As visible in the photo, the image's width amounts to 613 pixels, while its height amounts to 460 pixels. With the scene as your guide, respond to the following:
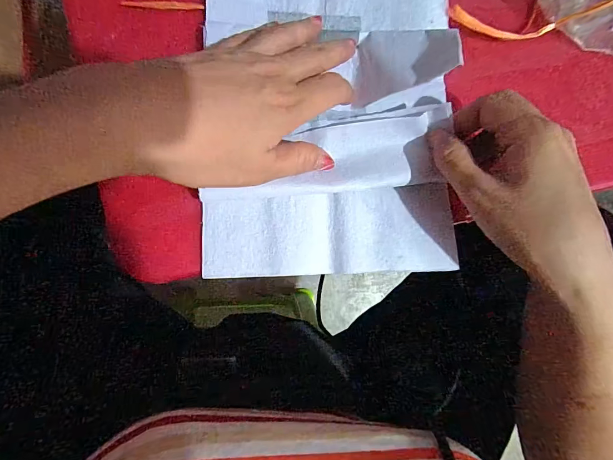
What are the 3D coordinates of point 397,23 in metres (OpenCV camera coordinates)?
(0.067, -0.155, 0.255)

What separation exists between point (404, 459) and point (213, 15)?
0.299 m

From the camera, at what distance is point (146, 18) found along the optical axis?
8.95 inches

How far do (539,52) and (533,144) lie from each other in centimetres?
15.1

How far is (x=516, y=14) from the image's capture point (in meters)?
0.289

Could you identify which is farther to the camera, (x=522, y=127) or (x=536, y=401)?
(x=536, y=401)

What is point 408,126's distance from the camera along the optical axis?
0.241 m

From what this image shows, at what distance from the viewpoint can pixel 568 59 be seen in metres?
0.295

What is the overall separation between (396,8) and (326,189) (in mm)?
146

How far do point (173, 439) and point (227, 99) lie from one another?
0.162 metres

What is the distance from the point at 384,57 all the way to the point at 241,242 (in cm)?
16.4

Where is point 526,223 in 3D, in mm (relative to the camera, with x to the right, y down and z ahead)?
(121, -5, 199)

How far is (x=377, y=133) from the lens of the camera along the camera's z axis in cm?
24.2

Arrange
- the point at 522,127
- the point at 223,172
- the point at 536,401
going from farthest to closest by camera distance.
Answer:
the point at 536,401 → the point at 522,127 → the point at 223,172

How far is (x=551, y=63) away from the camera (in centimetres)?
29.3

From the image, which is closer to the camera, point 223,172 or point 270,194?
point 223,172

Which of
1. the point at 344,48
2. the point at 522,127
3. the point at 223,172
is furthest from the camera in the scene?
the point at 344,48

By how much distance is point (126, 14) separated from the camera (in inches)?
8.76

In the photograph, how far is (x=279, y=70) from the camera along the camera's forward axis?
190 mm

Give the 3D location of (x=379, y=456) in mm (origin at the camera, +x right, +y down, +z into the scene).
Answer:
(39, 122, 200)

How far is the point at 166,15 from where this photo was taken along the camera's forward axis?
0.232 m

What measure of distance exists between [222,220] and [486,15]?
27.5cm

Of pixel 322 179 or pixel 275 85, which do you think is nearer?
pixel 275 85
